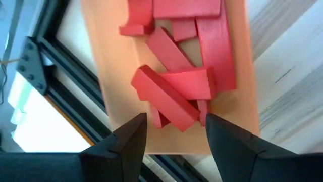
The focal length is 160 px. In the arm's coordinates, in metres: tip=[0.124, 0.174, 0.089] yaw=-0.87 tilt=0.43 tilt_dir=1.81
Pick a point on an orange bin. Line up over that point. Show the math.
Orange bin: at (101, 76)
Where the gripper would land: (195, 102)
Gap right in the picture ≈ -0.079 m
Gap up in the picture ≈ 0.027 m
Picture right, in the arm's axes = (cos(yaw), sin(yaw)) = (cos(-0.87), sin(-0.87)) = (0.645, -0.764)
Picture up, in the arm's axes = (-sin(yaw), cos(yaw)) = (0.764, 0.645)
Move = gap right × picture right + gap up × picture up = -0.079 × (0.645, -0.764) + 0.027 × (0.764, 0.645) = (-0.030, 0.078) m
New position = tip + move = (0.124, 0.174) + (-0.030, 0.078) = (0.094, 0.252) m
Length of the move = √((-0.030)² + 0.078²) = 0.084 m
Lined up already (within 0.02 m)? 0.084 ≥ 0.02, so no
